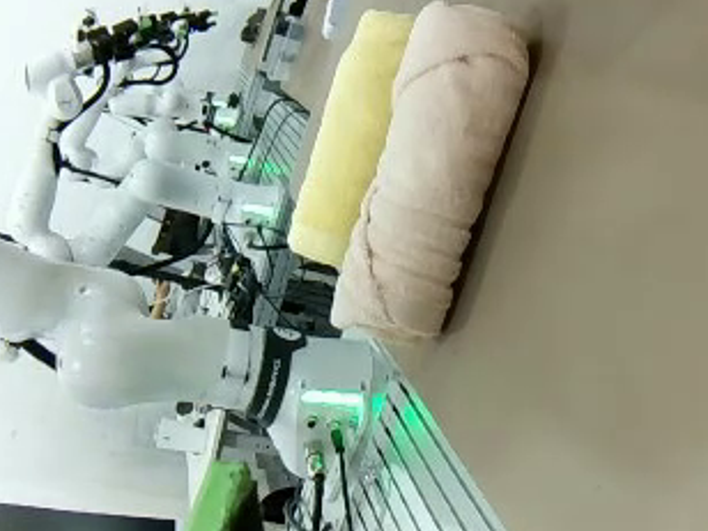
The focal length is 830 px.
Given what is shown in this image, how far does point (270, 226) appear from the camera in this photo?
223.2cm

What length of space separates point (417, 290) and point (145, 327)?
559mm

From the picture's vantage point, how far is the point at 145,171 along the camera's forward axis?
2315 millimetres

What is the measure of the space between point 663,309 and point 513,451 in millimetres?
126

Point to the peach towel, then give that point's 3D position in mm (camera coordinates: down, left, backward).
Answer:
(440, 166), at (-58, -50, -484)

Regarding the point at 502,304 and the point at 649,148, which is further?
the point at 502,304

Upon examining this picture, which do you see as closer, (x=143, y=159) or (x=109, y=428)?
(x=143, y=159)

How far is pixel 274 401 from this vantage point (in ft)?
3.394

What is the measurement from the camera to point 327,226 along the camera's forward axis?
0.671 meters

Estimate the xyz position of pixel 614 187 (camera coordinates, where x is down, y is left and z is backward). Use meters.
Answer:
(-0.037, -0.123, -0.380)

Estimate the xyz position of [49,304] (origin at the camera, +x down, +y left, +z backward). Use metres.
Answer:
(0.045, 0.361, -0.942)

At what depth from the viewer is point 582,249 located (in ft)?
1.293

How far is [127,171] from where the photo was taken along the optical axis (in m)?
2.387

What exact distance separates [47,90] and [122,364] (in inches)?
46.30

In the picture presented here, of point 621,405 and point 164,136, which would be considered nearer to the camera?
point 621,405

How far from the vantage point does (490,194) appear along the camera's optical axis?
1.686 ft

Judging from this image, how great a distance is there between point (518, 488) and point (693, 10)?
0.247 meters

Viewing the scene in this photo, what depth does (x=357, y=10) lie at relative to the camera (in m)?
1.081
